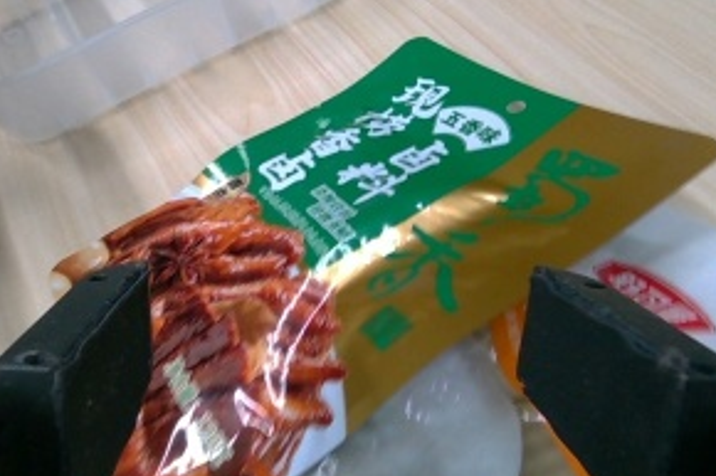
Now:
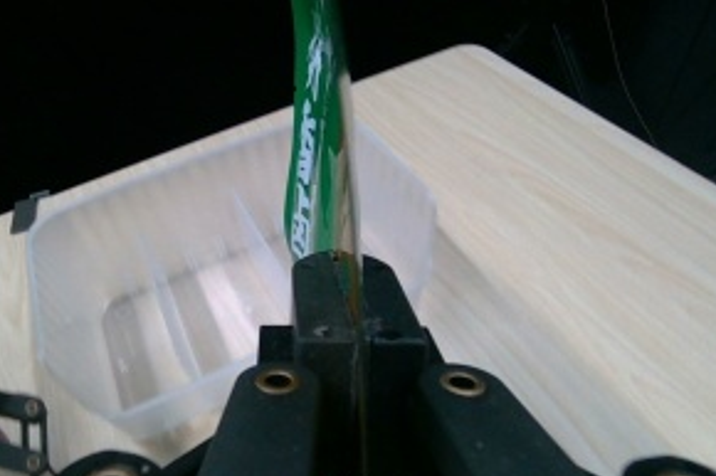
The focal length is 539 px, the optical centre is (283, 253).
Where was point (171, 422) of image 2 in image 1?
[71, 117]
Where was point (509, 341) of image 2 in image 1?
[451, 10]
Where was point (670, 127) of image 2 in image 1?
out of view
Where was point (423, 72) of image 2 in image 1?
out of view
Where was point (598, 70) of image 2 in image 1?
out of view
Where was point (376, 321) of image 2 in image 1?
on the gripper
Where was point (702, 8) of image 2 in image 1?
out of view
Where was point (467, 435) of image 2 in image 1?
on the gripper
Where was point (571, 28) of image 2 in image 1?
out of view
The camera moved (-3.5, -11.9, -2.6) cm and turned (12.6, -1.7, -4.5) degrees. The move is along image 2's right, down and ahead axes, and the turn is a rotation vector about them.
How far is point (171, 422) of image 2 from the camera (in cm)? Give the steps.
Same point in image 1: (71, 117)
Lens distortion: small
Corrected for the turn = (71, 117) rotated by (-12.6, 1.7, 4.5) degrees = (102, 224)
Disparity in y = 224 − 422 = -198 px
Pixels from centre = 224 − 253 = -29 px
Depth = (focal length × move down − pixels from centre × move ahead) ÷ disparity = (539 × (-11.9) − (-29) × (-2.6)) ÷ (-198) = (-6414.1 − 75.4) ÷ (-198) = -6489.5 ÷ (-198) = 32.8 cm
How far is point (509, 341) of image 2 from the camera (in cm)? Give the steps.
Same point in image 1: (451, 10)
Lens distortion: small
Corrected for the turn = (451, 10) rotated by (-12.6, 1.7, 4.5) degrees = (470, 153)
Disparity in y = 153 − 341 = -188 px
Pixels from centre = 153 − 253 = -100 px
Depth = (focal length × move down − pixels from centre × move ahead) ÷ disparity = (539 × (-11.9) − (-100) × (-2.6)) ÷ (-188) = (-6414.1 − 260) ÷ (-188) = -6674.1 ÷ (-188) = 35.5 cm
